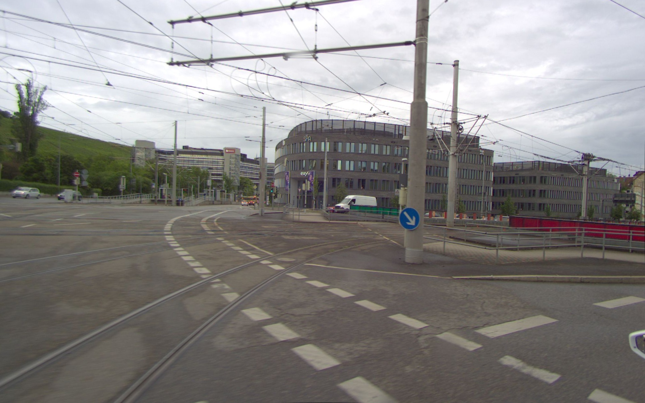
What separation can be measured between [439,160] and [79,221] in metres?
75.4

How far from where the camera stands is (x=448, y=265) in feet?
25.4

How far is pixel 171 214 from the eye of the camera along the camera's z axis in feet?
55.6

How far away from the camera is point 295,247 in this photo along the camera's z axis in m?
8.63

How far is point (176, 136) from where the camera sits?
43208mm

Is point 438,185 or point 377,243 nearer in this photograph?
point 377,243

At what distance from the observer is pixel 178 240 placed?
25.7 feet

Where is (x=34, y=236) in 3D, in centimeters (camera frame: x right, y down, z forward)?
(-558, 61, 635)

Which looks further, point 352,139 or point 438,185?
point 438,185

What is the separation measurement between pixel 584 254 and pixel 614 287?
7.62m

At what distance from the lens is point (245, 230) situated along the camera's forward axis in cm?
1177

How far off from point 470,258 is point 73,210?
1526 cm

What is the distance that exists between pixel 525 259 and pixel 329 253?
6.29m

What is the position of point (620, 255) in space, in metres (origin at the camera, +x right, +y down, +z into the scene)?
(11.63, 1.96, 13.01)

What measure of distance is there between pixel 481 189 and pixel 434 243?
60.3m

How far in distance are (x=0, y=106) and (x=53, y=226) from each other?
58.9m

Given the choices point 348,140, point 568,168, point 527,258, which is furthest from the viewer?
point 348,140

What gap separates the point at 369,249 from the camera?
965 centimetres

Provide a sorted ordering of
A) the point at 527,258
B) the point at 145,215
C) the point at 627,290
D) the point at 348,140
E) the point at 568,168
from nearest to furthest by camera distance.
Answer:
the point at 627,290, the point at 527,258, the point at 145,215, the point at 568,168, the point at 348,140

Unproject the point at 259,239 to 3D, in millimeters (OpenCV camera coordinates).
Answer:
(-1893, 997, 9605)

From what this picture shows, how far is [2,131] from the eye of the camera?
47939mm

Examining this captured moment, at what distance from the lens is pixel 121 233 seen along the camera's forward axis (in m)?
8.03
